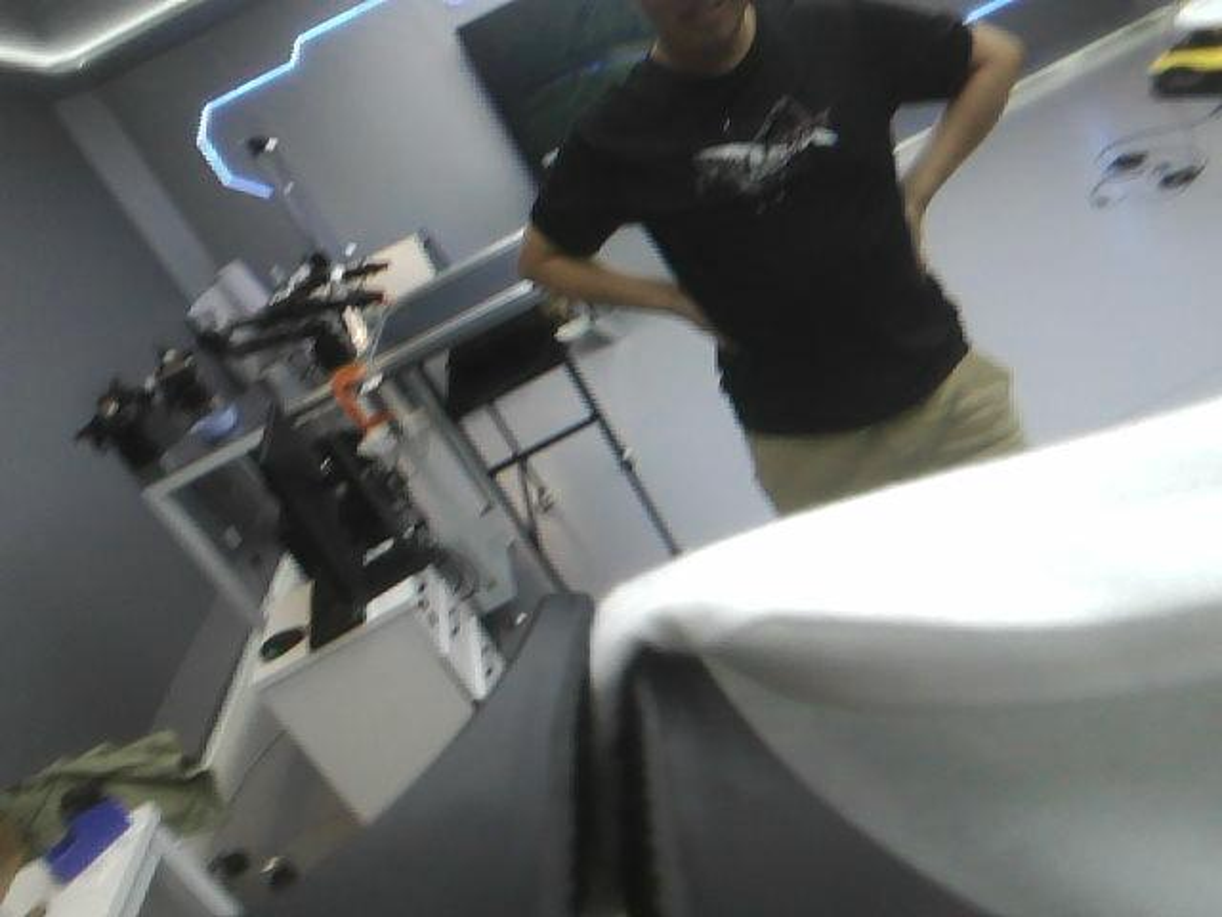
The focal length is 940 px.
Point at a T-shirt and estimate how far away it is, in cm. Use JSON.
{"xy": [757, 170], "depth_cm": 114.1}
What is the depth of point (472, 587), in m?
3.12
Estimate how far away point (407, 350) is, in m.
2.59
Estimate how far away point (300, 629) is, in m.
2.31
